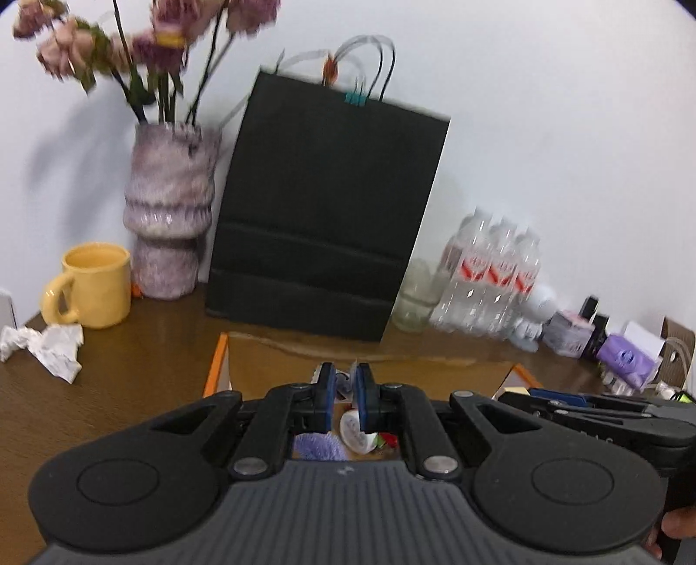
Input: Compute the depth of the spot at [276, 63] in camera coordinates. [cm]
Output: 40.0 cm
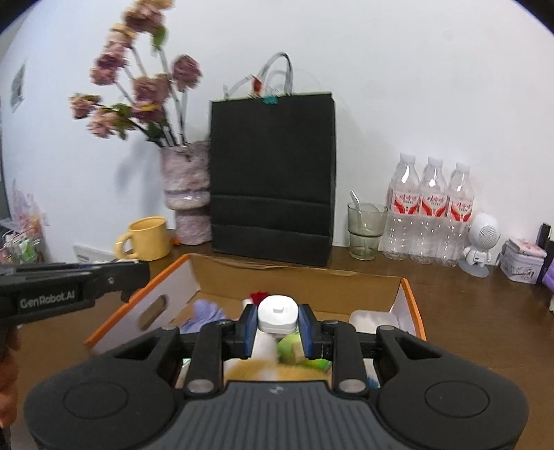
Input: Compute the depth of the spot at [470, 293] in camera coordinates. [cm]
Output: 39.0 cm
